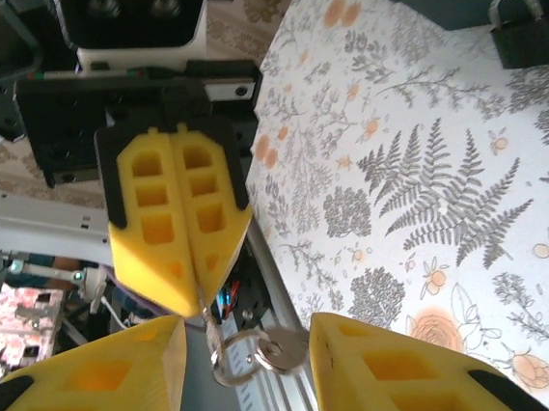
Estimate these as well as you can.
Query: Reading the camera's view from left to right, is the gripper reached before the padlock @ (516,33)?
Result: yes
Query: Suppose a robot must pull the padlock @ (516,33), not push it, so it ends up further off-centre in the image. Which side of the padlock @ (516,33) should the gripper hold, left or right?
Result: right
